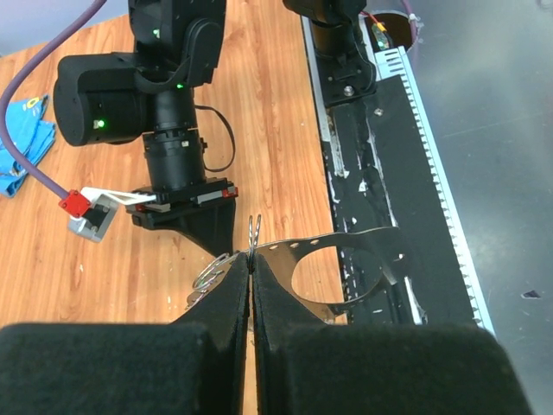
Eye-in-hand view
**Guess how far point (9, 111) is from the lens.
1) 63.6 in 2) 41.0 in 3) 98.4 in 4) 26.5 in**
4) 26.5 in

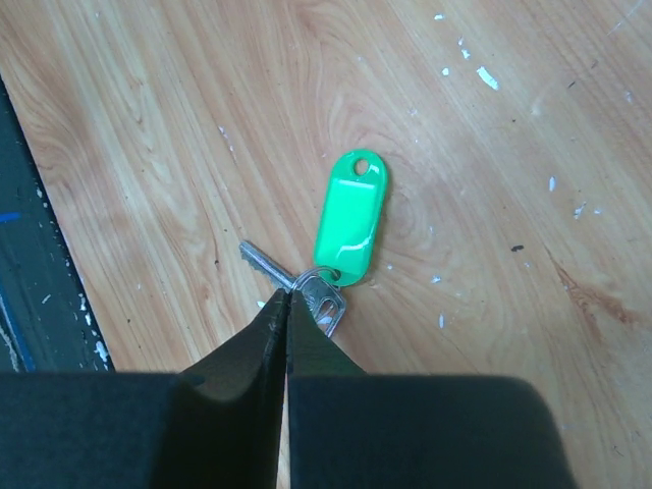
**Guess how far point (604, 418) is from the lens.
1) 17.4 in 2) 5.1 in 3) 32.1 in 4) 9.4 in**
2) 5.1 in

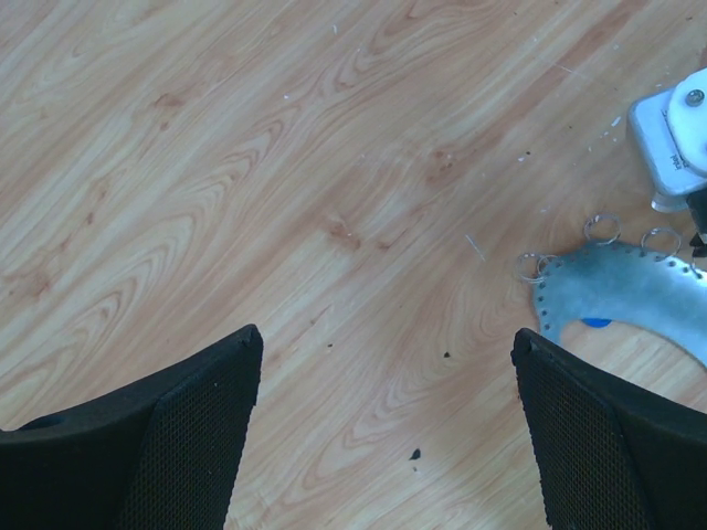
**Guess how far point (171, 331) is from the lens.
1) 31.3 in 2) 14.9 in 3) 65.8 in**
2) 14.9 in

